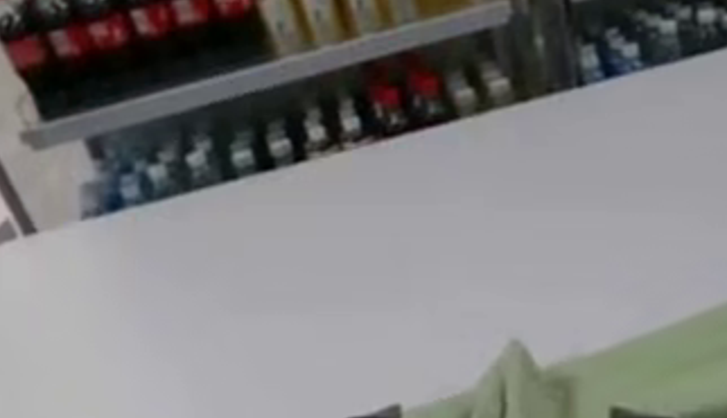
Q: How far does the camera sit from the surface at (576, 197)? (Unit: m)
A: 0.43 m
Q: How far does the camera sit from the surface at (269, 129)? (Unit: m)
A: 1.51 m
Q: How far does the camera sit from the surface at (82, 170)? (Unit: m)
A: 1.63 m
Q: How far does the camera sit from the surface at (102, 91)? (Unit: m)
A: 1.38 m
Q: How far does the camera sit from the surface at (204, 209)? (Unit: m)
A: 0.56 m
